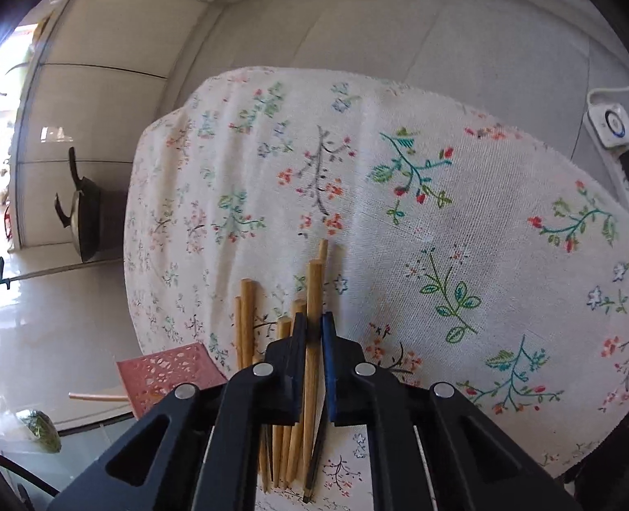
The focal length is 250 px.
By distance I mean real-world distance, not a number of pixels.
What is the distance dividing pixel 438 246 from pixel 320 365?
3.65 inches

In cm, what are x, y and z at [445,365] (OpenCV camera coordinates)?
(6.2, 5.2, 9.9)

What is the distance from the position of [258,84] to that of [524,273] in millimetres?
205

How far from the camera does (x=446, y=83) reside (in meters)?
0.292

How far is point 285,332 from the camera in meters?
0.146

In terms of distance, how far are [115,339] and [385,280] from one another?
0.894 metres

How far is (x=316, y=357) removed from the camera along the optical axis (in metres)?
0.133

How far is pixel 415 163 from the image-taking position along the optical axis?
10.1 cm

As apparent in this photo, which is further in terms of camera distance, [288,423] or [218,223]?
[218,223]

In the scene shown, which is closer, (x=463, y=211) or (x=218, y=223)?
(x=463, y=211)

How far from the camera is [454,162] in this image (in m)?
0.090

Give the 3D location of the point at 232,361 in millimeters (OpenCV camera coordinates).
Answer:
(-74, 95, 204)

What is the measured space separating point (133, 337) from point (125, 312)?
126mm

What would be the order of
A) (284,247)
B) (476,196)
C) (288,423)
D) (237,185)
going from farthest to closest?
(237,185) > (284,247) > (476,196) > (288,423)

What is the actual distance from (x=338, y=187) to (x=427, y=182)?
46 mm

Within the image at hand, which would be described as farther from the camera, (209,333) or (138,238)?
(138,238)

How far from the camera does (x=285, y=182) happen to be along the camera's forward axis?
0.485ft

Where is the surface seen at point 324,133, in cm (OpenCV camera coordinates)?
(0.6, -6.7, 12.8)

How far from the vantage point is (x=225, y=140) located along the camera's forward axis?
182 mm

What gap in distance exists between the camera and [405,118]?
0.329ft

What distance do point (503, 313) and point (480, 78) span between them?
0.393 metres

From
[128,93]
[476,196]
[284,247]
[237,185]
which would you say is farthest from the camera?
[128,93]

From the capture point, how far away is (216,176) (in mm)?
191
